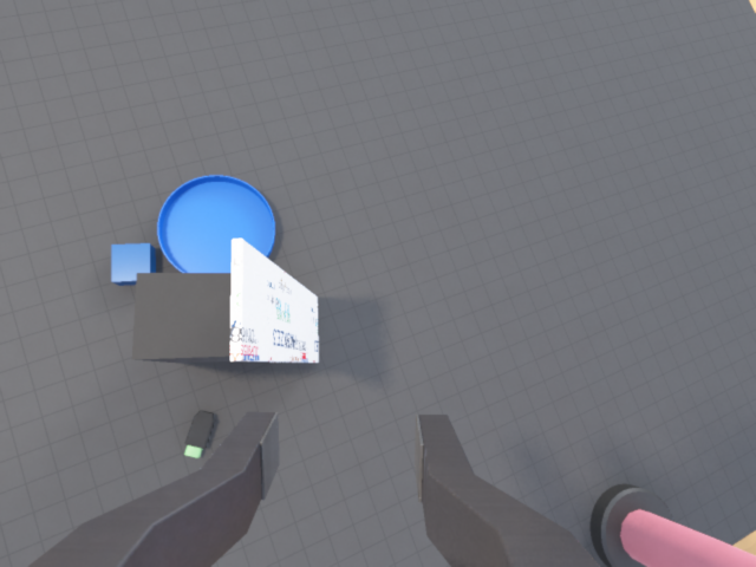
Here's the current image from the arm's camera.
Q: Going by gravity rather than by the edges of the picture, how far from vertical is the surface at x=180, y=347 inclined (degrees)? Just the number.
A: 90
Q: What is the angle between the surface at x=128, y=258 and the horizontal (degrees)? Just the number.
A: 0
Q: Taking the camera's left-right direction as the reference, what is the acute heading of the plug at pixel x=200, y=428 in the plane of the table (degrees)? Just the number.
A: 75
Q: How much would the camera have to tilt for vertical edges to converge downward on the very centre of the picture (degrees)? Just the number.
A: 16
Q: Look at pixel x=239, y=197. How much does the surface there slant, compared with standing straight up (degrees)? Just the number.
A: 90
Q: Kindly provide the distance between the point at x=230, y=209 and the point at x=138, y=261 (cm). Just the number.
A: 9.9
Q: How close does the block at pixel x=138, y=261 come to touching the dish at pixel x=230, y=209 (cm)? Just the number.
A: 0.8
